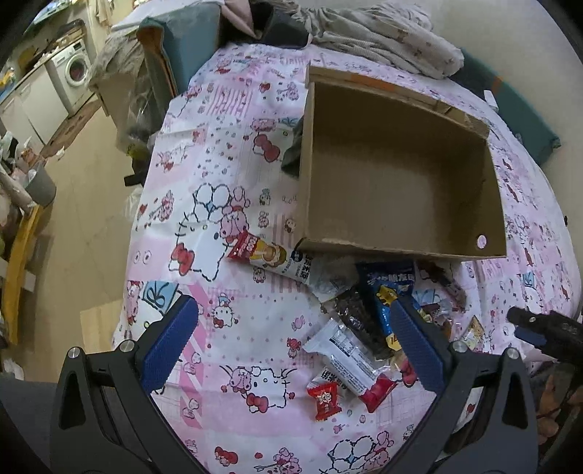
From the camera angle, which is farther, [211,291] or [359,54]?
[359,54]

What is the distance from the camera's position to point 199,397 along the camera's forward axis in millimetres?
174

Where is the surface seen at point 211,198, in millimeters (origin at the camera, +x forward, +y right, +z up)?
(289, -110, 47)

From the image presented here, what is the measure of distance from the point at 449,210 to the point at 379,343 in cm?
24.4

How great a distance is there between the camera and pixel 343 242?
0.180m

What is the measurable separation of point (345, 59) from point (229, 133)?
63.8cm

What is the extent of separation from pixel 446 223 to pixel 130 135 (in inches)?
30.48

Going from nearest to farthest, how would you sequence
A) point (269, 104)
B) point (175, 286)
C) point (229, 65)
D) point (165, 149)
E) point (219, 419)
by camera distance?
point (219, 419)
point (175, 286)
point (165, 149)
point (269, 104)
point (229, 65)

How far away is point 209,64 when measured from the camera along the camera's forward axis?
1.596 ft

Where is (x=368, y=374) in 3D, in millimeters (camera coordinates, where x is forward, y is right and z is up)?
(181, 74, -139)

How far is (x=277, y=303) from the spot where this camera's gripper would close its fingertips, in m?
0.115

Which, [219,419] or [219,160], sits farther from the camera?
[219,160]

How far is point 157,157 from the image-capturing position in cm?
33.8

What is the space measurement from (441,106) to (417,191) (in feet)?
0.769

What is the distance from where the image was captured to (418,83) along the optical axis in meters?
0.609

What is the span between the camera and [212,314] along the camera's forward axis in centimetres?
22.1

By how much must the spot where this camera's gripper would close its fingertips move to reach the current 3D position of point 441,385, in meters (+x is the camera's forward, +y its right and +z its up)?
(-0.081, 0.050, -0.016)

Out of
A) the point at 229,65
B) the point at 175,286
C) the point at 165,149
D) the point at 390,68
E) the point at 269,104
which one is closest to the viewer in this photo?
the point at 175,286

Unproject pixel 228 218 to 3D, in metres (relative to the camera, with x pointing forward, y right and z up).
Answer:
(0.280, -0.082, 0.019)

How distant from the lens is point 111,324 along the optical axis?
1.449ft

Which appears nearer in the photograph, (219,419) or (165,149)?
(219,419)

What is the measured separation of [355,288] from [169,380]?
0.233 m

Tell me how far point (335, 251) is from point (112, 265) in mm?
921

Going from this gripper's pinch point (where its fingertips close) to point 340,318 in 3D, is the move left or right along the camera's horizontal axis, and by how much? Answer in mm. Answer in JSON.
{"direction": "right", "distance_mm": 50}

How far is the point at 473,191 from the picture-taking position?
0.875ft

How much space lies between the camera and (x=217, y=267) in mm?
245

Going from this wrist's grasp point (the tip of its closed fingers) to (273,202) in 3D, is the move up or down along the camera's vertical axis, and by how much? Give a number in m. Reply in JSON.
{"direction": "up", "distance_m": 0.077}
